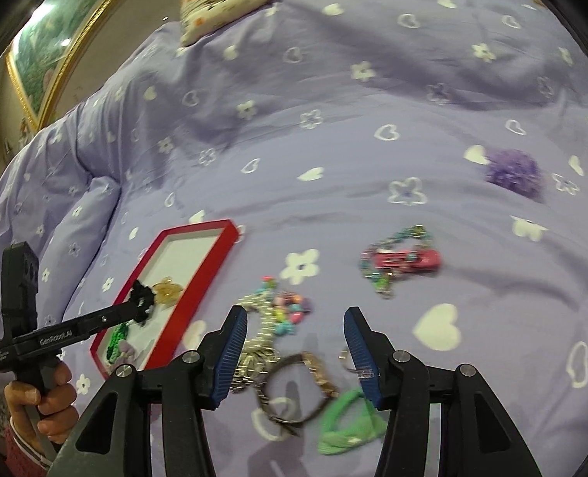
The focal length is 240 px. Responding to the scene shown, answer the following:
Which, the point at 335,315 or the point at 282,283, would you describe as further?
the point at 282,283

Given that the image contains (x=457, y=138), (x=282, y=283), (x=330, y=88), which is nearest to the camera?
(x=282, y=283)

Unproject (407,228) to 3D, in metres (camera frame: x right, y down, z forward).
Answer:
(0.113, -0.011, 0.218)

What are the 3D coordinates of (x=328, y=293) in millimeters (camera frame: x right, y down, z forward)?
(32, 50, 211)

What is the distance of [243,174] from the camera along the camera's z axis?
42.6cm

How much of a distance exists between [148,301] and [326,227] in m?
0.28

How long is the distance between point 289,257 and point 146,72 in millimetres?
604

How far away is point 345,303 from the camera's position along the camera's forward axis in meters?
0.20

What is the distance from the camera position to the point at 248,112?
0.45 m

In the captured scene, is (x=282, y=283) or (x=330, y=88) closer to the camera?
(x=282, y=283)

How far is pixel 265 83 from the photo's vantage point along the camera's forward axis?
42.0 cm

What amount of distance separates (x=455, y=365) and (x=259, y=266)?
0.22 m

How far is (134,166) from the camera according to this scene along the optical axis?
59.5cm

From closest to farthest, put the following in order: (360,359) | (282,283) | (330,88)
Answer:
1. (360,359)
2. (282,283)
3. (330,88)

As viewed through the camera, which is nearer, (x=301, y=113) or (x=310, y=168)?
(x=310, y=168)

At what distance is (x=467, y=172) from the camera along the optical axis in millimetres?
231

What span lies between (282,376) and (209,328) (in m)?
0.11

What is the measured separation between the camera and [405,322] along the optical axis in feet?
0.54

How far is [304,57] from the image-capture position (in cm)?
37.7

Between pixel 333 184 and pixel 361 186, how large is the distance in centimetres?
4.0

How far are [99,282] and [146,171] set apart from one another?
1.103ft

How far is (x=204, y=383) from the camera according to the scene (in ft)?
0.22

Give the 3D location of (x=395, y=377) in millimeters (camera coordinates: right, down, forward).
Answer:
(36, 48, 67)
